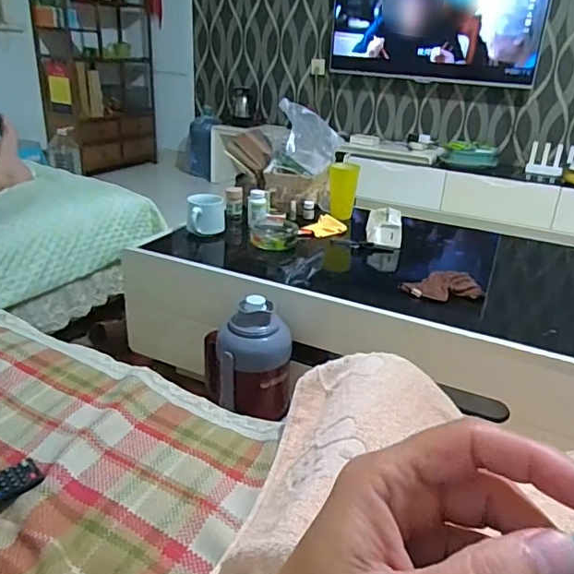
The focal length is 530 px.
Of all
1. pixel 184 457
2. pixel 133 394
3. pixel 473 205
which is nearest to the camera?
pixel 184 457

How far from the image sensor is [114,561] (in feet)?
1.709

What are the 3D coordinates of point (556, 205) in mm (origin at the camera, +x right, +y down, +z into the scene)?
(1273, -387, 2455)

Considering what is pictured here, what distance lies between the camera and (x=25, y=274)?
1.339 m

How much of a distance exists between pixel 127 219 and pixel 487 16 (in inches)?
76.00

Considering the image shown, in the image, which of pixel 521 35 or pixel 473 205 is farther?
pixel 473 205

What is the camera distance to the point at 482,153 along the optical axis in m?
2.652

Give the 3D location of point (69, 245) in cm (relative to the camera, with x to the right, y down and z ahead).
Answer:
(-59.2, -11.3, 145.8)

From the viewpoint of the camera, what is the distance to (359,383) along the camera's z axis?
62.6cm

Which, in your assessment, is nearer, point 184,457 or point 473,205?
point 184,457

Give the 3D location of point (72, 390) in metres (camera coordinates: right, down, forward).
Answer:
(-0.295, 0.143, 0.740)

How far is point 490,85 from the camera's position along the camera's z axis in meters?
2.569

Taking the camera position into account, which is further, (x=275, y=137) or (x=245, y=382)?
(x=275, y=137)

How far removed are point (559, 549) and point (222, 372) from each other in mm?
932

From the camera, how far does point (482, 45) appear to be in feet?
8.175

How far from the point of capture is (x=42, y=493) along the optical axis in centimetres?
57.8

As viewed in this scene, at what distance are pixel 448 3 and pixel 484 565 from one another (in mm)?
2812

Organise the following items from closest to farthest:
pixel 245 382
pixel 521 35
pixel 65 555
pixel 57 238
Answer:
1. pixel 65 555
2. pixel 245 382
3. pixel 57 238
4. pixel 521 35

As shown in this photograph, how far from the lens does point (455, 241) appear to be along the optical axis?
281.9 cm

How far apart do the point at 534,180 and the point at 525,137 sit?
224 mm

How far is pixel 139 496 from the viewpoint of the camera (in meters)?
0.592

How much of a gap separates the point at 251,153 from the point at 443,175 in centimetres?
136.7

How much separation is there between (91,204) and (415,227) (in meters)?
1.812
